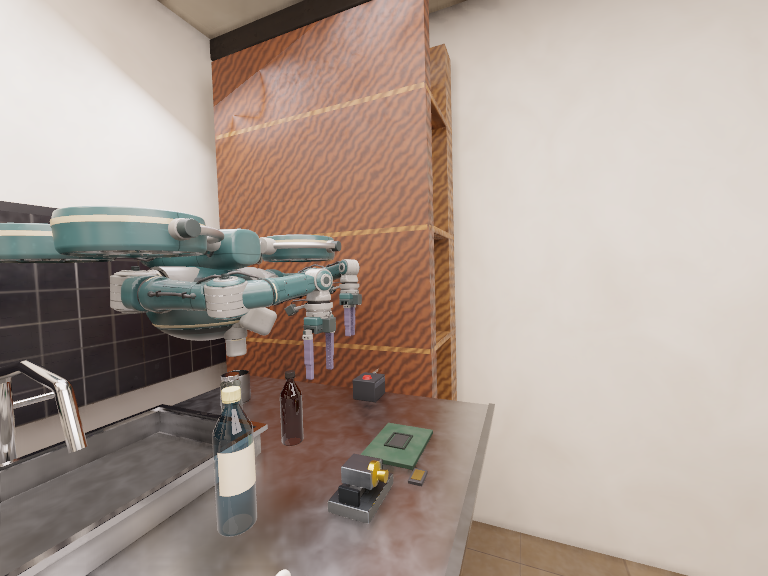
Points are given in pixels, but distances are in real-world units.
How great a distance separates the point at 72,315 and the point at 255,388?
705 mm

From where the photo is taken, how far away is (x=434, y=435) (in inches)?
37.17

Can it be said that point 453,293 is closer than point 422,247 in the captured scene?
No

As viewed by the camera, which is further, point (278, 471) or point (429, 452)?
point (429, 452)

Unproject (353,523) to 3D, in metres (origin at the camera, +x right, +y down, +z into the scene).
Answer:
(-0.057, 0.442, 0.620)

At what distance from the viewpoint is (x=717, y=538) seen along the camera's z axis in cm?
142.9

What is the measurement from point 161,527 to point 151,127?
174.7cm

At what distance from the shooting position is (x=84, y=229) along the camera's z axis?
52.9 centimetres

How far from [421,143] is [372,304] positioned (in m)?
0.68

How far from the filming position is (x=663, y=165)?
143.3cm

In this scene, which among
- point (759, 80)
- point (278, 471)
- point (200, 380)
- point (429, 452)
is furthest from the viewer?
point (200, 380)

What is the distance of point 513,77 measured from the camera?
164.3 cm

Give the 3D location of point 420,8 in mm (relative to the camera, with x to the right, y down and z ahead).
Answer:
(141, -1079, 1277)

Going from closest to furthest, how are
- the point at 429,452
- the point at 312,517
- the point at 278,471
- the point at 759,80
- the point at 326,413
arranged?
the point at 312,517
the point at 278,471
the point at 429,452
the point at 326,413
the point at 759,80

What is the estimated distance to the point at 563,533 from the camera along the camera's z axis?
5.460ft

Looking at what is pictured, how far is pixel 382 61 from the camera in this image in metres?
1.35

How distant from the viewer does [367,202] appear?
140.7cm

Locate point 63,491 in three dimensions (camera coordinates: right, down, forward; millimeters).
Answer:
(-701, 445, 724)

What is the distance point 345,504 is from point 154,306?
1.825 feet

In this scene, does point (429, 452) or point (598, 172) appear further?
point (598, 172)

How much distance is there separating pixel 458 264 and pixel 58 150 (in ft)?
5.91

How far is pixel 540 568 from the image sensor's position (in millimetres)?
1532

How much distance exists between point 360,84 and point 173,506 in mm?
1517
